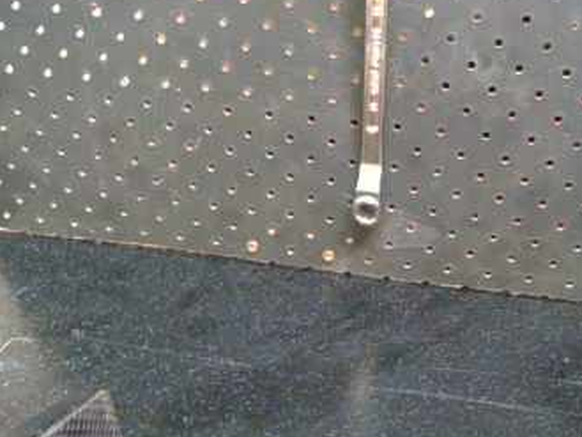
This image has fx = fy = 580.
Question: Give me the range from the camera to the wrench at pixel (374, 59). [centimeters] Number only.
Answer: 31.2

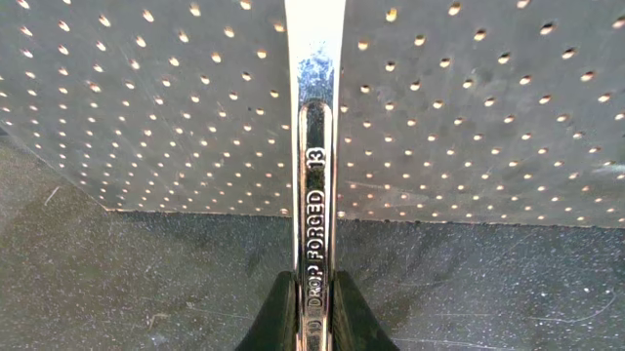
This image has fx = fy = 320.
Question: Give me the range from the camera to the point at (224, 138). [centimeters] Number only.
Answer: 22.4

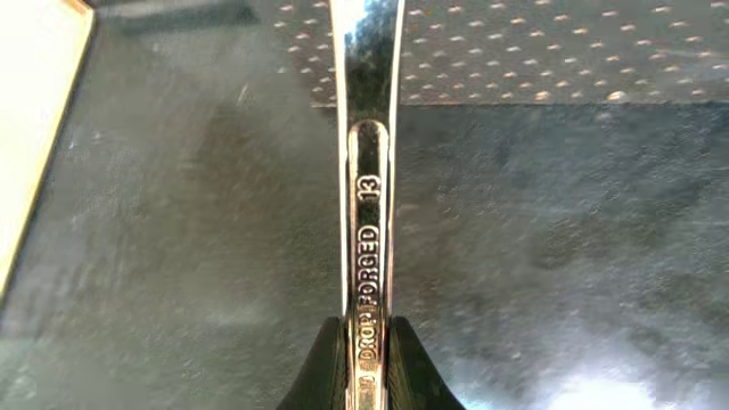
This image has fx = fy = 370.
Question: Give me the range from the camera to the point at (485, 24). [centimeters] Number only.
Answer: 24.5

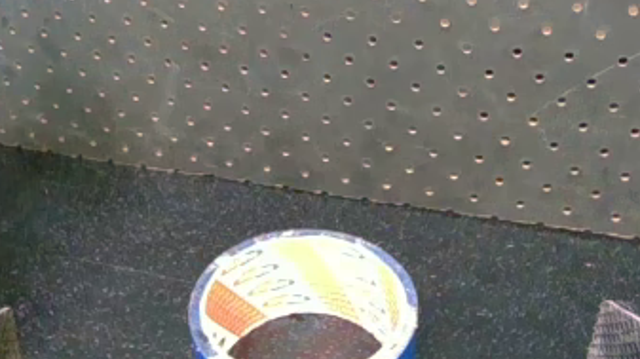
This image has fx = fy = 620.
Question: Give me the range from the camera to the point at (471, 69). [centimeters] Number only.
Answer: 34.0

